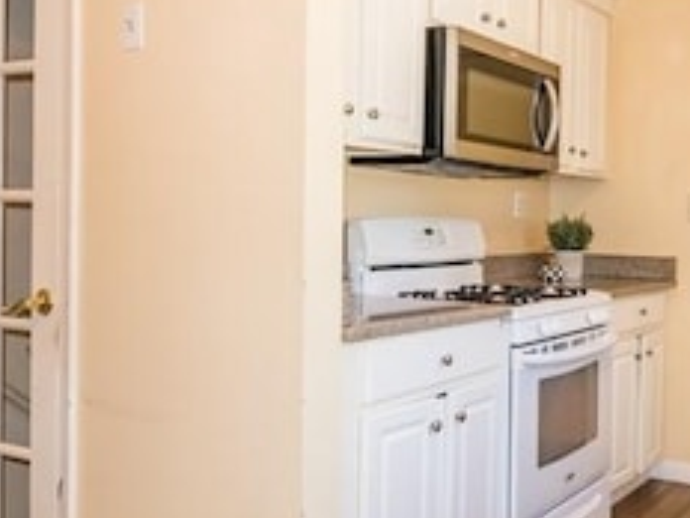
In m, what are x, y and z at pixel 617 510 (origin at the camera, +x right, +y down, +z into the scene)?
(1.11, 1.02, 3.61)

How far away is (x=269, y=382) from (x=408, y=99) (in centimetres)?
113

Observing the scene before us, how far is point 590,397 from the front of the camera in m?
3.22

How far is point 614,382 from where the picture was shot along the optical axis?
3476mm

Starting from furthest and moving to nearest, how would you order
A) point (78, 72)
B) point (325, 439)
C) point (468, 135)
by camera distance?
1. point (468, 135)
2. point (78, 72)
3. point (325, 439)

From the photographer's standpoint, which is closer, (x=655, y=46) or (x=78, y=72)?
(x=78, y=72)

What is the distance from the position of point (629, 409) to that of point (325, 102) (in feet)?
7.27

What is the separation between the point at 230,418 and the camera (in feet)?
7.19

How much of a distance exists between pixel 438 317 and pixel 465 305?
26cm

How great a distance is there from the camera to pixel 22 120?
2.69 meters

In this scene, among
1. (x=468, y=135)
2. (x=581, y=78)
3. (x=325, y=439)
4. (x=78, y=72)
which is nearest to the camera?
(x=325, y=439)

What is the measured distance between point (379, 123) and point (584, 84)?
151cm

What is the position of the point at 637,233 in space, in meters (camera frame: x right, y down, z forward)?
(1.36, -0.11, 4.07)

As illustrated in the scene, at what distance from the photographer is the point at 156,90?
2.32 meters

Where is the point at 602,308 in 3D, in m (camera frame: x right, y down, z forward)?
(0.94, 0.18, 3.23)

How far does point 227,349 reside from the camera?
2.19 metres

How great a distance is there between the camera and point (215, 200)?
2200mm

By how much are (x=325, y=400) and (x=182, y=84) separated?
812 millimetres

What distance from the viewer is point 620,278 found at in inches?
161

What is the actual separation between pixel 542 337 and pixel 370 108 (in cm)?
90

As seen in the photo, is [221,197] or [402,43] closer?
[221,197]

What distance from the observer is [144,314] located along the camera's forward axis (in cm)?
237

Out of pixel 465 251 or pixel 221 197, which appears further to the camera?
pixel 465 251
